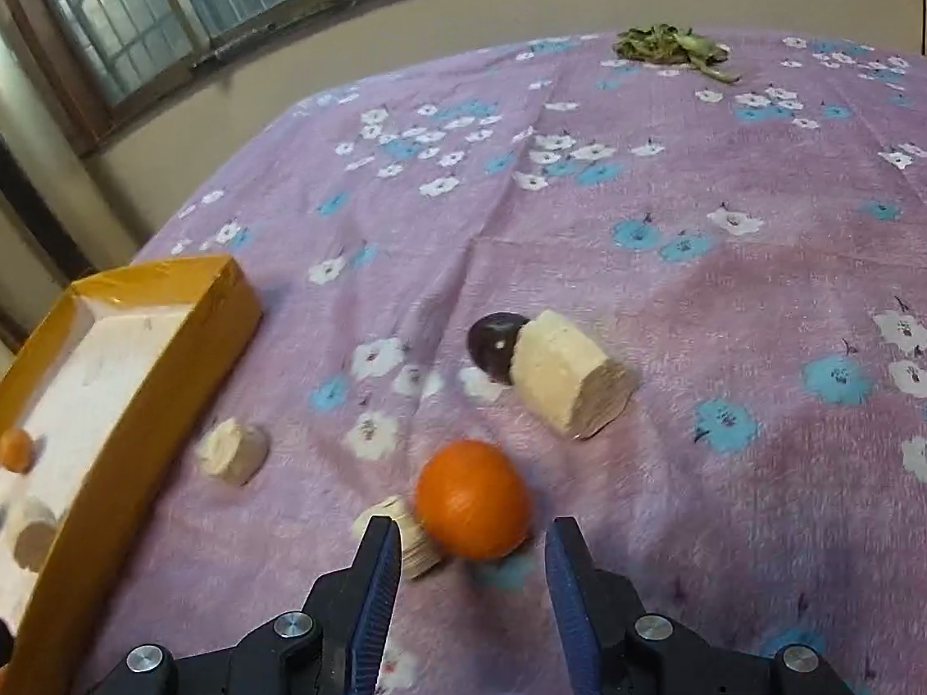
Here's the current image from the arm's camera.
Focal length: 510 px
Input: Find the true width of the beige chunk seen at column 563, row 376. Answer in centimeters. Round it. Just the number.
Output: 4
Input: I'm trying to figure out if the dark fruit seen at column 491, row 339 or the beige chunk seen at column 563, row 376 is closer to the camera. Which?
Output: beige chunk
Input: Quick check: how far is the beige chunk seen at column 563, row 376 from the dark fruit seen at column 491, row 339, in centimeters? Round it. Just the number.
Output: 4
